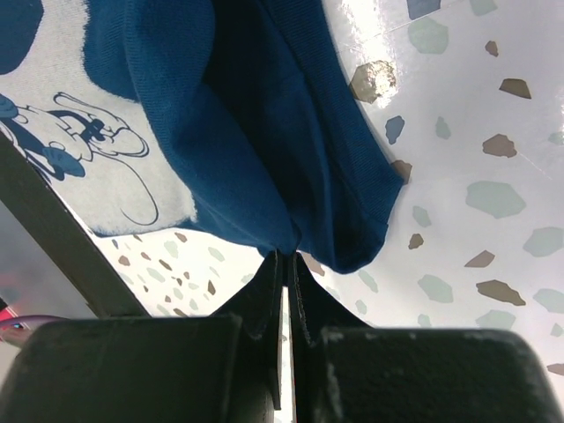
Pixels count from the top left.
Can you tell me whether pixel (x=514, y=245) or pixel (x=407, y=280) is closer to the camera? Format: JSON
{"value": "pixel (x=514, y=245)"}
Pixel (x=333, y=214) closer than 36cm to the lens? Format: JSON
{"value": true}
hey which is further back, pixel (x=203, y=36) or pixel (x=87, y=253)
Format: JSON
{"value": "pixel (x=87, y=253)"}
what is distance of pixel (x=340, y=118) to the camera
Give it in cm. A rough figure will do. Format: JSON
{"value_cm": 14}
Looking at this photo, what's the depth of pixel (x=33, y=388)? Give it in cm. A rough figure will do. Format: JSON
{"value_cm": 3}
